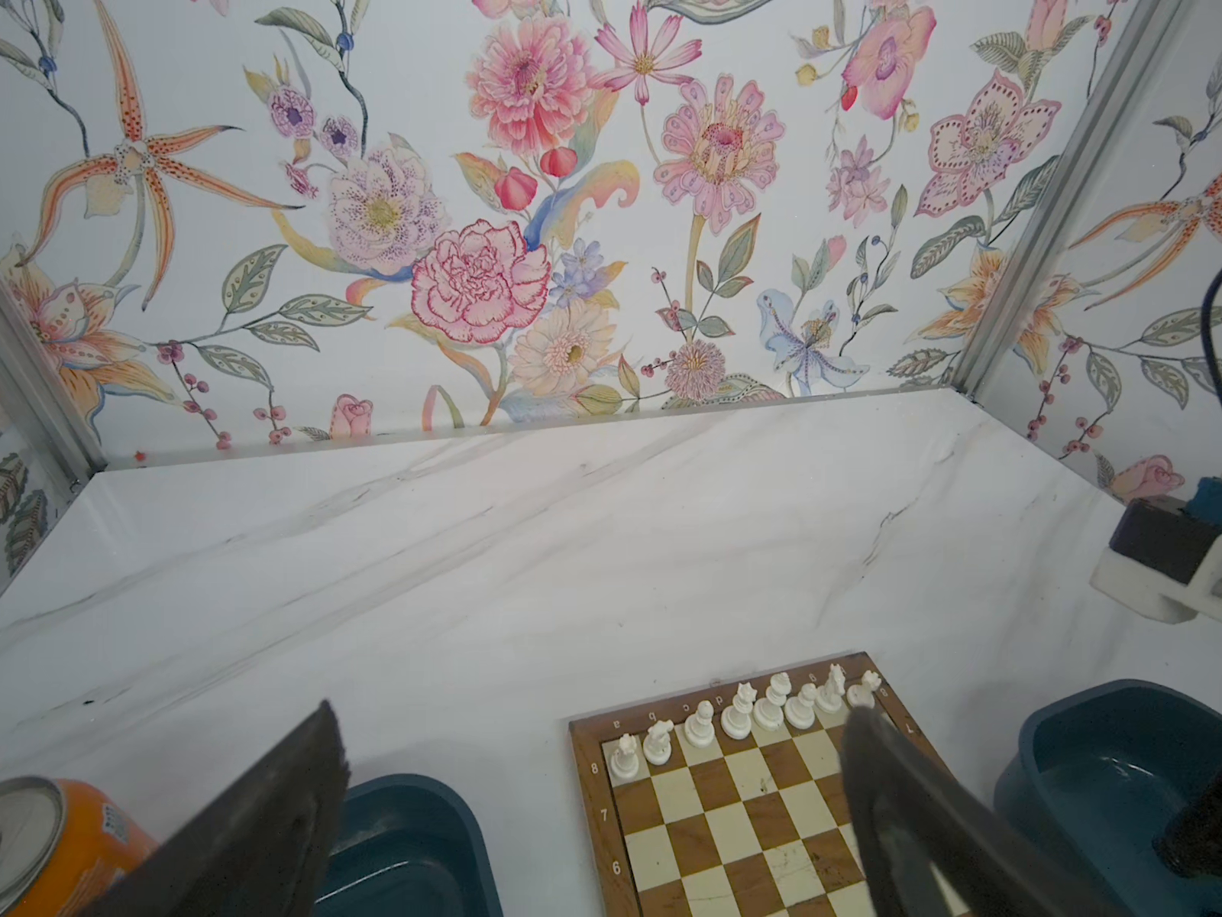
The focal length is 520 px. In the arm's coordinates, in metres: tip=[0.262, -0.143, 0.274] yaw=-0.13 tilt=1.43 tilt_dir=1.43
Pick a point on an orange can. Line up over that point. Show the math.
Orange can: pixel (11, 849)
Spot straight below the gripper: below the image
Offset right in the image ≈ -0.214 m
Offset up in the image ≈ 0.036 m
Image right, in the arm's axes = (cos(yaw), sin(yaw)) = (cos(-0.13), sin(-0.13)) = (0.992, -0.130)
Image up, in the arm's axes = (-sin(yaw), cos(yaw)) = (0.130, 0.992)
Move = offset right * image right + offset up * image up = -0.214 * (0.992, -0.130) + 0.036 * (0.130, 0.992) = (-0.208, 0.064) m
Goal = tip + move = (0.262, -0.143) + (-0.208, 0.064) = (0.054, -0.079) m
Length of the move = sqrt((-0.208)^2 + 0.064^2) = 0.218 m
Lined up to begin with (within 0.02 m)? 0.218 >= 0.02, so no
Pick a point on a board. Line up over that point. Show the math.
Board: pixel (733, 841)
Spot straight below the gripper: below the image
Offset right in the image ≈ 0.100 m
Offset up in the image ≈ 0.074 m
Image right, in the arm's axes = (cos(yaw), sin(yaw)) = (cos(-0.13), sin(-0.13)) = (0.992, -0.130)
Image up, in the arm's axes = (-sin(yaw), cos(yaw)) = (0.130, 0.992)
Move = offset right * image right + offset up * image up = 0.100 * (0.992, -0.130) + 0.074 * (0.130, 0.992) = (0.109, 0.060) m
Goal = tip + move = (0.262, -0.143) + (0.109, 0.060) = (0.371, -0.083) m
Length of the move = sqrt(0.109^2 + 0.060^2) = 0.124 m
Lined up to begin with (within 0.02 m)? 0.124 >= 0.02, so no
